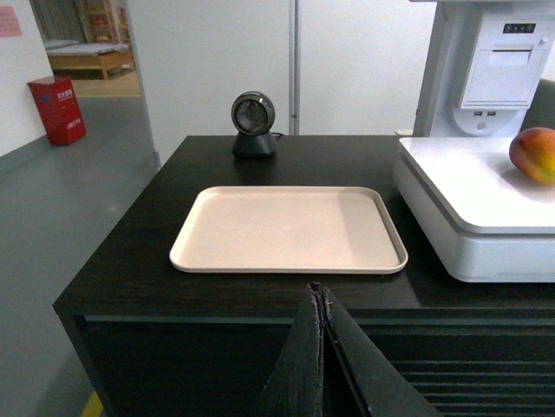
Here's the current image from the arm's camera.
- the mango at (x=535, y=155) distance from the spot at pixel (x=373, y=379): 47 cm
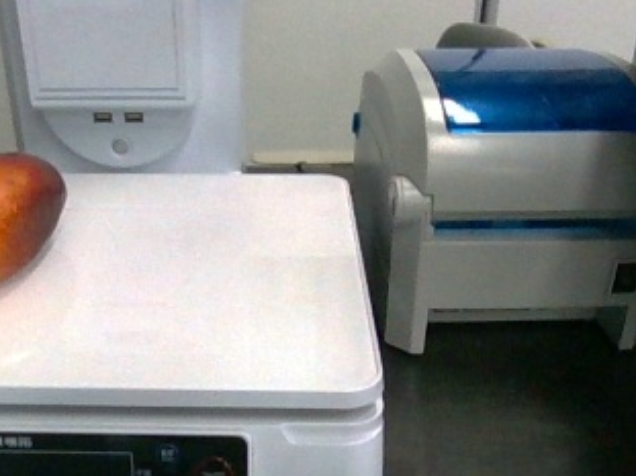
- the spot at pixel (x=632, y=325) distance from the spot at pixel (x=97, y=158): 42 cm
